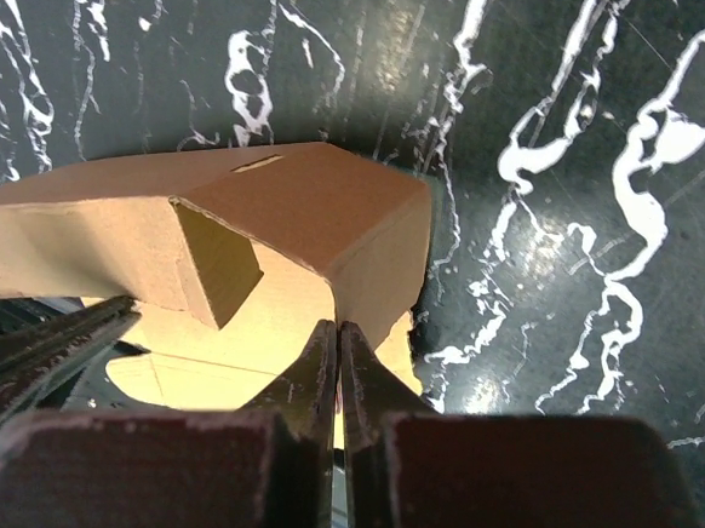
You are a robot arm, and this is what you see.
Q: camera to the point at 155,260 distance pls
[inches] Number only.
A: 6.5
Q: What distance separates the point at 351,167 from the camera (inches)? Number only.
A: 7.4
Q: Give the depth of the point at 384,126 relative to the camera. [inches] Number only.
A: 7.9
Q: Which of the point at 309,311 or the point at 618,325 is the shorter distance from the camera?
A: point at 618,325
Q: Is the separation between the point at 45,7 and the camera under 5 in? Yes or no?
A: no
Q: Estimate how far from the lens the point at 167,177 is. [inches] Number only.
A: 6.9
